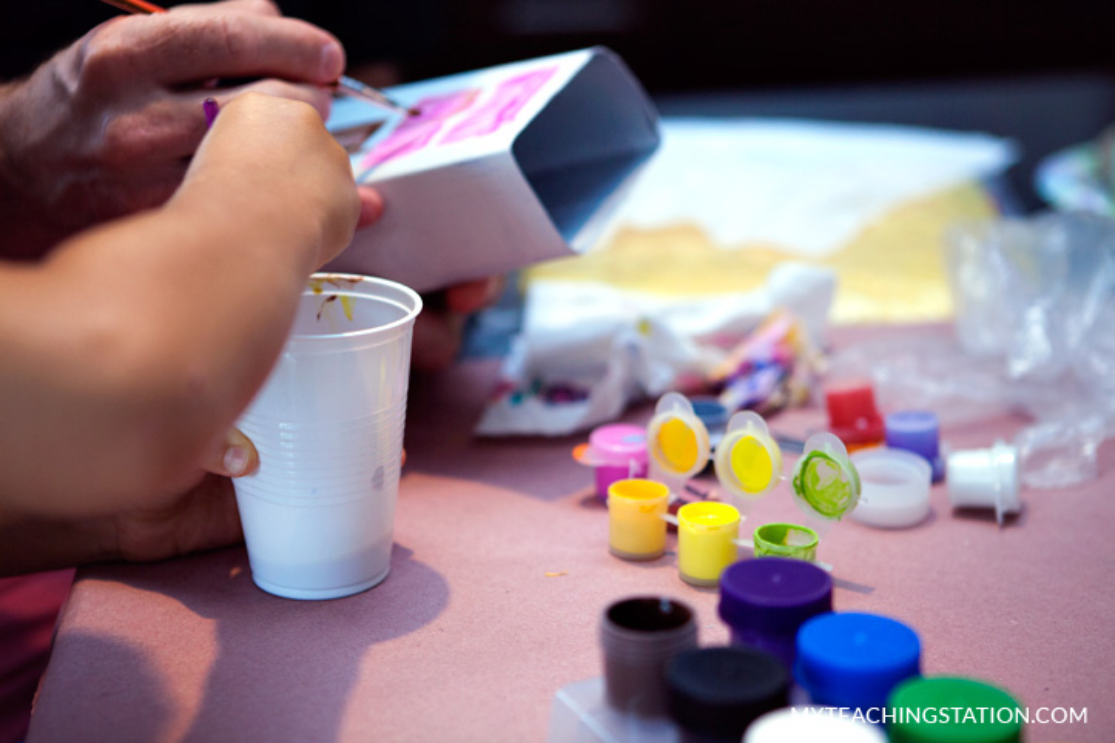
Operator: For this image, determine the depth of the blue bottle cap seen at 855,658.
a: 8 inches
b: 16 inches
c: 2 inches
d: 4 inches
Robot: b: 16 inches
Operator: For this image, determine the depth of the spot at pixel 955,543.
a: 23 inches
b: 37 inches
Robot: a: 23 inches
Operator: For this image, determine the depth of the purple paint pot seen at 773,601.
a: 12 inches
b: 17 inches
Robot: b: 17 inches
Operator: For this image, determine the depth of the black bottle cap seen at 724,688.
a: 4 inches
b: 2 inches
c: 16 inches
d: 8 inches
Robot: c: 16 inches
Operator: For this image, determine the depth of the spot at pixel 576,423.
a: 9 inches
b: 29 inches
c: 13 inches
d: 19 inches
Robot: b: 29 inches
Operator: For this image, determine the depth of the paint pot seen at 643,651.
a: 17 inches
b: 34 inches
Robot: a: 17 inches
Operator: How far away does the white plastic cup seen at 329,441 sit from the point where this was shot?
a: 5 inches
b: 20 inches
c: 10 inches
Robot: b: 20 inches
Operator: From where this photo was taken, how far away is the spot at pixel 290,626?
a: 21 inches
b: 10 inches
c: 5 inches
d: 2 inches
Robot: a: 21 inches
